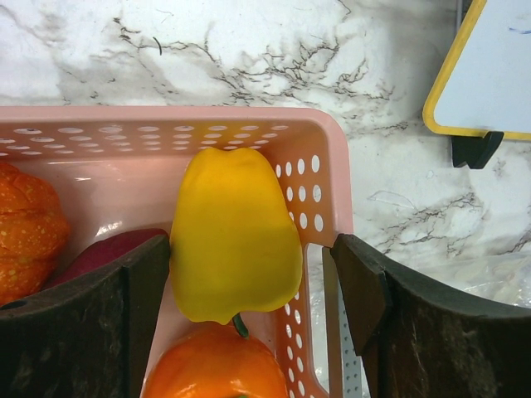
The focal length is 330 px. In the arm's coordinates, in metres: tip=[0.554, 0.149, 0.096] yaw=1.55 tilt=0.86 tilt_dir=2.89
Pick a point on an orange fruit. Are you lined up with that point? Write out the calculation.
Orange fruit: at (216, 365)
Spot straight below the gripper: (247, 237)
Offset right in the image ≈ -0.016 m
Offset up in the image ≈ -0.066 m
Image right, in the arm's axes = (cos(yaw), sin(yaw)) = (cos(1.55), sin(1.55)) = (0.021, 1.000)
Image up, in the arm's axes = (-sin(yaw), cos(yaw)) = (-1.000, 0.021)
Move = offset right × image right + offset up × image up = -0.016 × (0.021, 1.000) + (-0.066) × (-1.000, 0.021) = (0.066, -0.017) m
Goal = tip + move = (0.554, 0.149) + (0.066, -0.017) = (0.620, 0.132) m
Length of the move = √(0.066² + (-0.017)²) = 0.068 m
Lined up (within 0.02 m)? 0.068 ≥ 0.02, so no
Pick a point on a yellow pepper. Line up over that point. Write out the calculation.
Yellow pepper: at (235, 240)
Spot straight below the gripper: (247, 237)
Offset right in the image ≈ -0.006 m
Offset up in the image ≈ -0.001 m
Image right, in the arm's axes = (cos(yaw), sin(yaw)) = (cos(1.55), sin(1.55)) = (0.021, 1.000)
Image up, in the arm's axes = (-sin(yaw), cos(yaw)) = (-1.000, 0.021)
Move = offset right × image right + offset up × image up = -0.006 × (0.021, 1.000) + (-0.001) × (-1.000, 0.021) = (0.001, -0.006) m
Goal = tip + move = (0.554, 0.149) + (0.001, -0.006) = (0.555, 0.143) m
Length of the move = √(0.001² + (-0.006)²) = 0.006 m
Lined up to begin with (within 0.02 m)? 0.006 < 0.02, so yes
